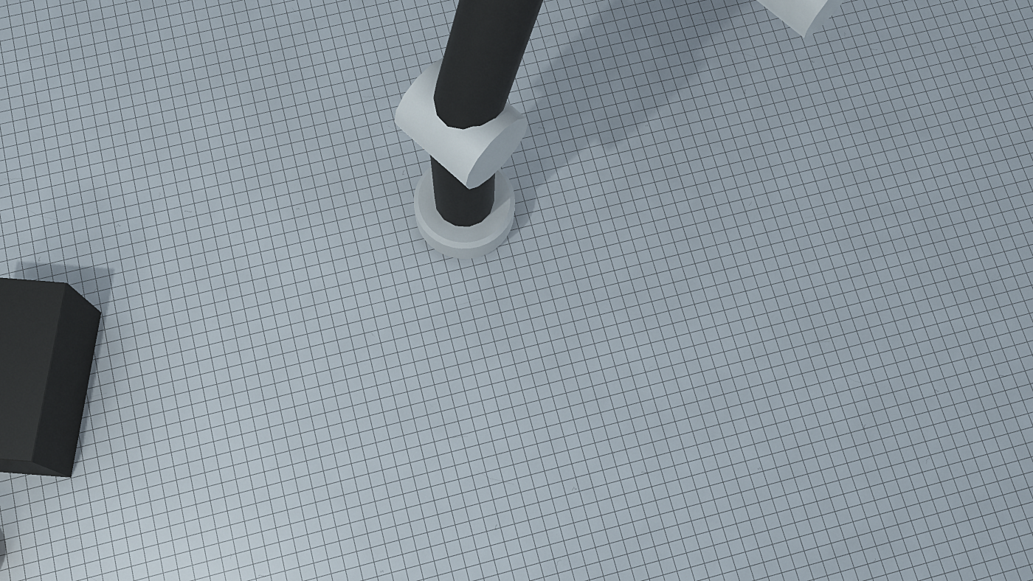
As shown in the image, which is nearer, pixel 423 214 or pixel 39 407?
pixel 39 407

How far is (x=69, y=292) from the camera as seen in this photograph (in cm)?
90.1

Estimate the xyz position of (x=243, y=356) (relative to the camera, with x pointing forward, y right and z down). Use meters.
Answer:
(0.969, -0.226, 0.055)

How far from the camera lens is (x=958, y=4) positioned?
1085mm

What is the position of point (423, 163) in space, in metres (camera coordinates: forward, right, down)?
(1.023, -0.082, -0.112)

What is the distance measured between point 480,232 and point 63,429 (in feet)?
1.195

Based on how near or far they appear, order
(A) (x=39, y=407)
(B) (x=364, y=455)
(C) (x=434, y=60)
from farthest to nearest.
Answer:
1. (C) (x=434, y=60)
2. (B) (x=364, y=455)
3. (A) (x=39, y=407)

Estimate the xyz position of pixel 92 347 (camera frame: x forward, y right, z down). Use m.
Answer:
(0.961, -0.349, 0.047)

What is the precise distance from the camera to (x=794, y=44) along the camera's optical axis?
3.503 feet

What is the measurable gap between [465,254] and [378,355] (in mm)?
112

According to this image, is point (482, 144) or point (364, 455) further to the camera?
point (364, 455)

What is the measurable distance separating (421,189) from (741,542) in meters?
0.390

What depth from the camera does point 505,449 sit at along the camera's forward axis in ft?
3.127

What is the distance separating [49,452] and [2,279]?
137 mm

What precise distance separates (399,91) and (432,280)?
0.588ft

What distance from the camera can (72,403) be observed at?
36.46 inches

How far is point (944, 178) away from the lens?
1.034m

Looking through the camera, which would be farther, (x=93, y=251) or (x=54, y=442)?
(x=93, y=251)

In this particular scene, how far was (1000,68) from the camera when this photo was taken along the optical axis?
3.500ft

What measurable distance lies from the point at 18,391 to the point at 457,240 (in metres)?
0.356

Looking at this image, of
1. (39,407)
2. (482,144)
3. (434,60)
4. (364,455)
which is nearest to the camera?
(482,144)

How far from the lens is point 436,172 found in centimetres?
88.5

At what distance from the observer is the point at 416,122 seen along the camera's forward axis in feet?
2.670
